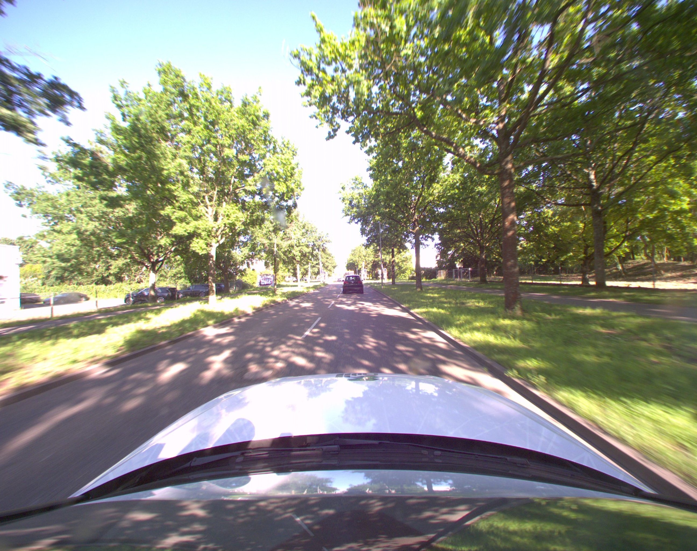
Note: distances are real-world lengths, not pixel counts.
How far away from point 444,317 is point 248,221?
11639 millimetres

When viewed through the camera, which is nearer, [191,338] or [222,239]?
[191,338]

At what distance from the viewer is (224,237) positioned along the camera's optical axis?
14057 mm

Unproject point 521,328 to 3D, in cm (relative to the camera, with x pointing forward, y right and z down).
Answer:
(630, 405, 130)

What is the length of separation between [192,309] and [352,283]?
11.9 metres

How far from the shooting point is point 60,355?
4850 mm

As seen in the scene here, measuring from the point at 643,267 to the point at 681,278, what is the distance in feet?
18.7

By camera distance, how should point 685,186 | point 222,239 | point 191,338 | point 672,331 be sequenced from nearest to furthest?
point 672,331
point 191,338
point 222,239
point 685,186

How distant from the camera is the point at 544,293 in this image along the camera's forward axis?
45.9 feet

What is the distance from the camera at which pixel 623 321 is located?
6013 mm

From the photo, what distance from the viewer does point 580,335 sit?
540 centimetres

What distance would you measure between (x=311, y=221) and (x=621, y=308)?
1327 inches

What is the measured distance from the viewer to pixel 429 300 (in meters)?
13.4

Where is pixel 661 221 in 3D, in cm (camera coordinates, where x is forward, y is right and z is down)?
(1626, 1919, -324)

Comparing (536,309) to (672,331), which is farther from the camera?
(536,309)

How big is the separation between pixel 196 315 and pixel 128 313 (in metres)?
5.57

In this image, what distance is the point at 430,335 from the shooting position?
660 cm

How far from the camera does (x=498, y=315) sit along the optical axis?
313 inches

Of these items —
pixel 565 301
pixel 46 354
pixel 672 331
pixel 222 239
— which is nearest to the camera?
pixel 672 331

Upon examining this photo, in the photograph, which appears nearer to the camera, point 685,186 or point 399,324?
point 399,324

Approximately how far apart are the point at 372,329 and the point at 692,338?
628cm

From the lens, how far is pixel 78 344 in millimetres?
6171

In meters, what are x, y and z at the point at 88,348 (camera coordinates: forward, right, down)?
(5.65, -5.75, 1.58)
